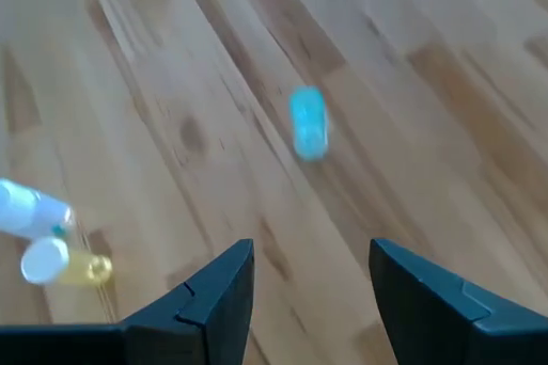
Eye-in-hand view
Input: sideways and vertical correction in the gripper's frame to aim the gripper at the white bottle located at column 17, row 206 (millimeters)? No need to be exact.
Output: 191 mm to the left and 34 mm down
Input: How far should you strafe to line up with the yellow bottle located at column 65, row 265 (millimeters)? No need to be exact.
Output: 144 mm to the left
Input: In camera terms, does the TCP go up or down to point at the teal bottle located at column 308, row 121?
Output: Up
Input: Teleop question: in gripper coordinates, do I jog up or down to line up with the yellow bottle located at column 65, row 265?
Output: Down
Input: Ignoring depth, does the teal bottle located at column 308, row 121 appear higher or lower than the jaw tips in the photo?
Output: Higher
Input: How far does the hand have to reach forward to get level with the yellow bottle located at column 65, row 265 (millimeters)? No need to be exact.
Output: Approximately 84 mm
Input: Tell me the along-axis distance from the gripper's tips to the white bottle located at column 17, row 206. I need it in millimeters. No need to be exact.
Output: Approximately 117 mm
